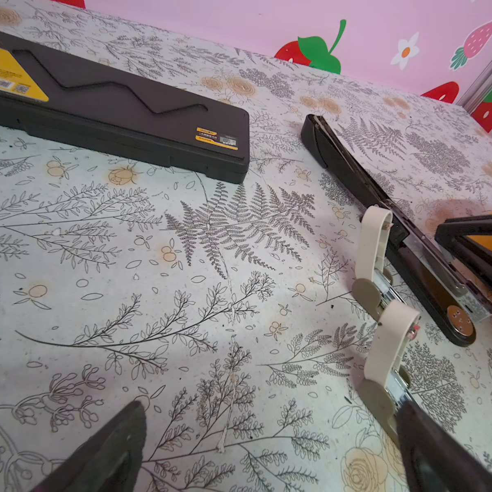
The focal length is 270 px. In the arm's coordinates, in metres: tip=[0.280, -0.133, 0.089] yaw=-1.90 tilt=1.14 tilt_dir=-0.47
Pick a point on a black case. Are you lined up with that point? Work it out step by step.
Black case: at (74, 101)
Where the gripper would land if lowered vertically: (228, 444)
Error right in the image ≈ -0.152 m
Error up in the image ≈ 0.213 m
Image right, in the arm's axes = (cos(yaw), sin(yaw)) = (cos(-1.90), sin(-1.90)) = (-0.323, -0.946)
Image up, in the arm's axes = (-sin(yaw), cos(yaw)) = (0.946, -0.323)
Move = error right · image right + error up · image up = -0.152 · (-0.323, -0.946) + 0.213 · (0.946, -0.323) = (0.251, 0.075) m
Target = tip + move = (0.280, -0.133) + (0.251, 0.075) = (0.531, -0.058) m
Length of the move = √(0.251² + 0.075²) = 0.262 m
Lined up (within 0.02 m)? 0.262 ≥ 0.02, so no
